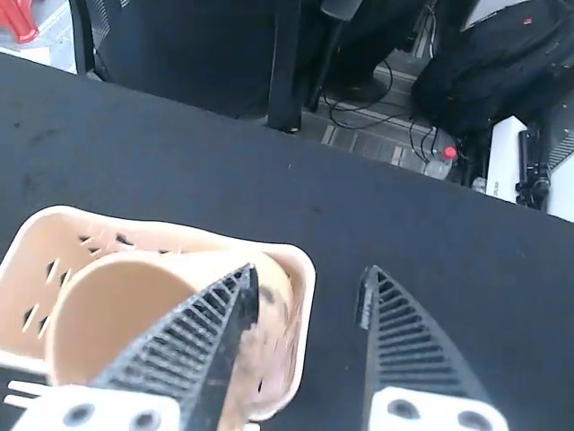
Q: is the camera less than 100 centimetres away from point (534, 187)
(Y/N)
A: Y
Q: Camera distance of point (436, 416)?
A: 7.6 centimetres
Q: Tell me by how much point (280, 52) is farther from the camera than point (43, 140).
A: 17.7 centimetres
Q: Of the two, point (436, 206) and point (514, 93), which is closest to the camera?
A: point (436, 206)
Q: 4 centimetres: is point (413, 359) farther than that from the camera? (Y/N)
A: Y
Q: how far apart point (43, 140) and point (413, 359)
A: 43.5 centimetres
